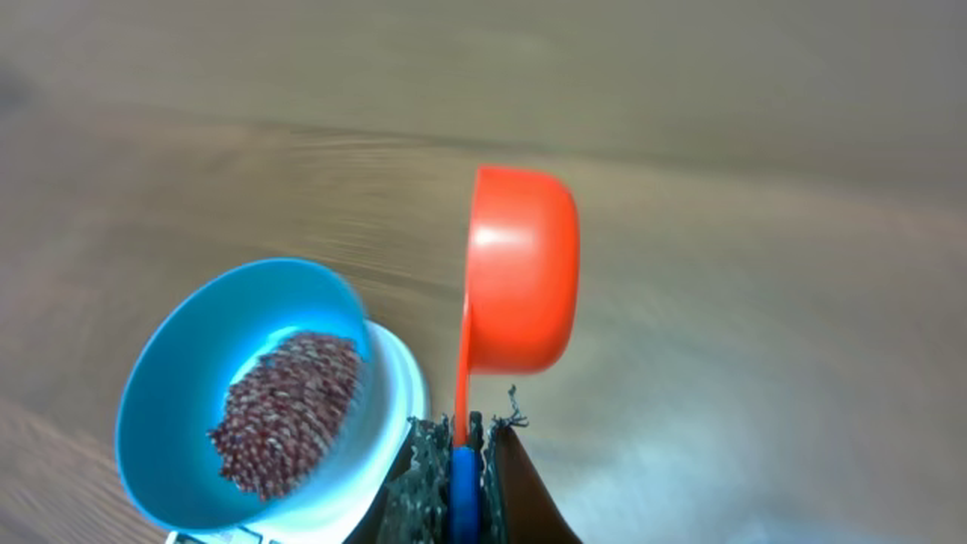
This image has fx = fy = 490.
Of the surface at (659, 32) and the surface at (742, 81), the surface at (742, 81) is lower.
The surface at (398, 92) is 56 mm above the table.
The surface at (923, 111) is 55 mm above the table.
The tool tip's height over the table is 251 mm.
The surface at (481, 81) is 70 mm above the table.
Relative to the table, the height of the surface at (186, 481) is 70 mm.
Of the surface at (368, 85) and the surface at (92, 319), the surface at (368, 85) is higher.
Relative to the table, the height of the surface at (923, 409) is 0 mm.
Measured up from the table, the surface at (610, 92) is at 62 mm.
